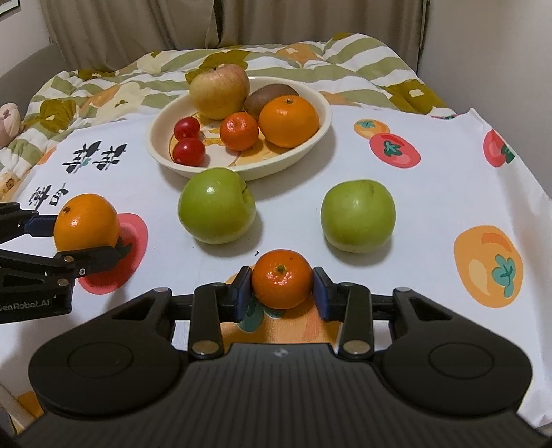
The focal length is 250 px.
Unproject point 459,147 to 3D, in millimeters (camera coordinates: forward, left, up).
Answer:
(265, -233, 84)

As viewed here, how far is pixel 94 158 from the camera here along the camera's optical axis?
28.2 cm

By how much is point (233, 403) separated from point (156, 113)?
0.847m

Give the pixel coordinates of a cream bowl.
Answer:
[241, 172]

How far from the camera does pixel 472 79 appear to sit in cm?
67.6

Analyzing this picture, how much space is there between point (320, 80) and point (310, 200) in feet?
2.078

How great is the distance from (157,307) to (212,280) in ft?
0.330

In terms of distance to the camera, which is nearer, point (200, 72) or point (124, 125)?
point (124, 125)

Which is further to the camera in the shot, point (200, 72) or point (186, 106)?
point (200, 72)

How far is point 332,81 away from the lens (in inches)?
27.50

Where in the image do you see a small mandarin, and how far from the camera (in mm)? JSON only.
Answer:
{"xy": [281, 279], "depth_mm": 127}

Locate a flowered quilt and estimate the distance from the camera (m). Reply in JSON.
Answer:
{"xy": [103, 90], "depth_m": 0.918}

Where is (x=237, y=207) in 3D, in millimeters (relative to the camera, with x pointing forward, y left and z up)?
(167, 27, 3)

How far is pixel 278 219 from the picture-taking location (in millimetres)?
207

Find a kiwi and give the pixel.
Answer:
(269, 94)

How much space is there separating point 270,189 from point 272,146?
54 millimetres

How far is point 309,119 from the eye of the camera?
0.228 metres

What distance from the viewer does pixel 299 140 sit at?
0.233 meters

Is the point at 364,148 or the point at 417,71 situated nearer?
the point at 364,148

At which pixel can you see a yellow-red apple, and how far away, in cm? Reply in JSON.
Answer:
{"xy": [218, 91], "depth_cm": 25.6}

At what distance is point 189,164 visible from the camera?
0.737 ft

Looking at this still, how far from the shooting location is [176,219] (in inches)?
8.27
